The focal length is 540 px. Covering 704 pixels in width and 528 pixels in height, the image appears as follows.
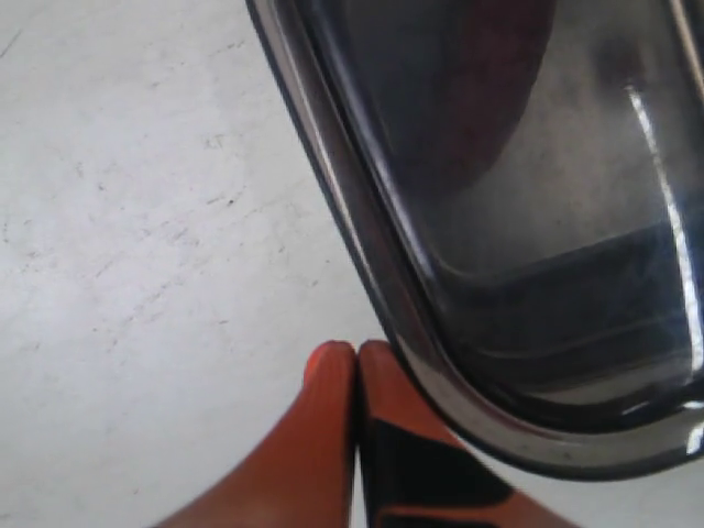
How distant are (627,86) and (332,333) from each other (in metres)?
0.132

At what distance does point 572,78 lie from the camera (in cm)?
18.4

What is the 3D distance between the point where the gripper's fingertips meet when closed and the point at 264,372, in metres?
0.089

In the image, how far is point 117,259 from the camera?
0.200 meters

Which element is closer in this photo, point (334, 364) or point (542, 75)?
point (334, 364)

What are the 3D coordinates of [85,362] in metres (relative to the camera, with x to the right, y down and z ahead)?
(-0.099, 0.046, 0.204)

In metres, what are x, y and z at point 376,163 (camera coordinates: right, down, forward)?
(0.009, -0.027, 0.189)

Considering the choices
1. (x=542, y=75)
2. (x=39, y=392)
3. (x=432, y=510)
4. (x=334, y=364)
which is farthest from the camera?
(x=39, y=392)

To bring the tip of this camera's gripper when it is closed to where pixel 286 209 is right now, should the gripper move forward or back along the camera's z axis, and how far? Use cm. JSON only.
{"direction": "forward", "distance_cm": 7.5}

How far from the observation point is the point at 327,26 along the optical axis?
18.7cm

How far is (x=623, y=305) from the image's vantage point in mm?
188

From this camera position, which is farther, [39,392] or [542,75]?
[39,392]

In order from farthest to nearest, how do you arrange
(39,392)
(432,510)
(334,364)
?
(39,392) → (334,364) → (432,510)

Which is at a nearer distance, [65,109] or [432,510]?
[432,510]

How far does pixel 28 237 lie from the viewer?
0.660 feet

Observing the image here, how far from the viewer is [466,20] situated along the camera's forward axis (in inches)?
7.23

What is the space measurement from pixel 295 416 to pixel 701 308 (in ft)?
0.537

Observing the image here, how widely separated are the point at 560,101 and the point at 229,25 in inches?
4.60

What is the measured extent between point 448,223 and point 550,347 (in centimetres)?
5.6

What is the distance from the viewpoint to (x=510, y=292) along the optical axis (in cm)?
19.0

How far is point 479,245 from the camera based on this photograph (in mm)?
189

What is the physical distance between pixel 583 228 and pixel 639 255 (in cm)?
2.1

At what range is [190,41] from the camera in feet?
0.628

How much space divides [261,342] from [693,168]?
16.1 cm

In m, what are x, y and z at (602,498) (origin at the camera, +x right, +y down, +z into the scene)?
(0.090, 0.093, 0.196)

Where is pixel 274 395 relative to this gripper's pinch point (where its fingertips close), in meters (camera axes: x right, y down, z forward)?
(-0.030, 0.026, 0.081)

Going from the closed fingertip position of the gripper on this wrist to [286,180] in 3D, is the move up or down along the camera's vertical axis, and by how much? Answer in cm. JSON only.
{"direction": "up", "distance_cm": 5.3}
